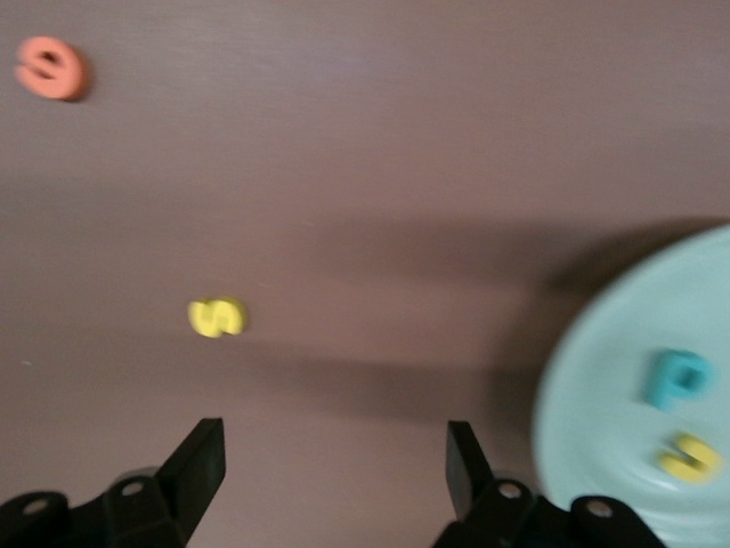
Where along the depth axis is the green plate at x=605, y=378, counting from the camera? It's 22.6 centimetres away.
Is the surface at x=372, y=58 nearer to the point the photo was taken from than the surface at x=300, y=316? Yes.
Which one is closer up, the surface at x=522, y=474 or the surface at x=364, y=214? The surface at x=364, y=214, I think.
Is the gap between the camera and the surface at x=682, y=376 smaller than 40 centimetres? Yes.
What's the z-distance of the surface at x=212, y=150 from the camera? It's about 21.4 centimetres away.
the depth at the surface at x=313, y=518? It's 27.2 centimetres away.
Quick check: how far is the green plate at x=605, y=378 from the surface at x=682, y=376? Roughly 3.8 centimetres.
